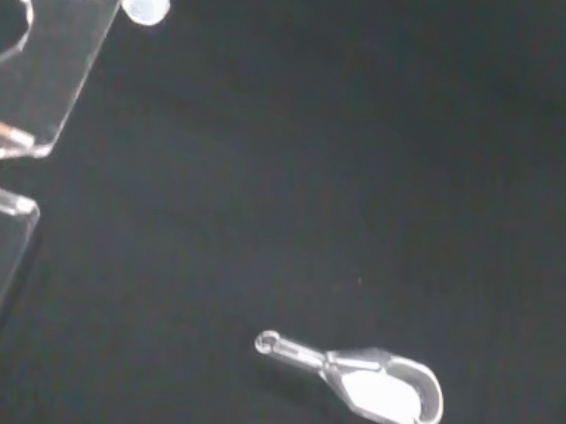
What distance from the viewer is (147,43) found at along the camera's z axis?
1.729ft

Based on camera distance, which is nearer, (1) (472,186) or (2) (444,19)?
(1) (472,186)

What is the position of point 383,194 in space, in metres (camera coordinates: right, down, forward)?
(0.061, -0.011, 0.545)

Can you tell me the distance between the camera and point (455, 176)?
0.577 metres

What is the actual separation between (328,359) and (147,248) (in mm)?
110

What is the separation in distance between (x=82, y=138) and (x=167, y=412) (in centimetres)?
15.1

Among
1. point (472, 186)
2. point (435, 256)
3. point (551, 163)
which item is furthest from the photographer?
point (551, 163)

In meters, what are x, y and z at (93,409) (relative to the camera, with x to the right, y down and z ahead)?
(-0.086, 0.090, 0.417)

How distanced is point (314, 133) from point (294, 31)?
0.250ft

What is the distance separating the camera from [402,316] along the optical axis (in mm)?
508

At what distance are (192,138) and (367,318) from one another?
14.0cm

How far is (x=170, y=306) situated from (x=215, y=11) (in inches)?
7.88

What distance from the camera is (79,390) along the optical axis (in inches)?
16.47

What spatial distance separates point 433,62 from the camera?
2.029 feet

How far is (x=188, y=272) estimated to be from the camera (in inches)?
18.42

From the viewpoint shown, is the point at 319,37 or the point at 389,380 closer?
the point at 389,380

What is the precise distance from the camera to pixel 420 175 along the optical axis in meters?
0.565

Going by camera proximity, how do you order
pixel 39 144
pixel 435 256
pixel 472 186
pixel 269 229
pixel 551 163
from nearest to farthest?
pixel 39 144
pixel 269 229
pixel 435 256
pixel 472 186
pixel 551 163

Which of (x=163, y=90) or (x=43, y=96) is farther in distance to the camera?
(x=163, y=90)

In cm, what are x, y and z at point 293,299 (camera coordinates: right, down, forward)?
(0.5, 4.7, 48.5)

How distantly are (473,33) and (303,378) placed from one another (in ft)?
1.024

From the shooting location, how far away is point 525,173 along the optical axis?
0.604m

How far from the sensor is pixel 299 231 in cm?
50.8
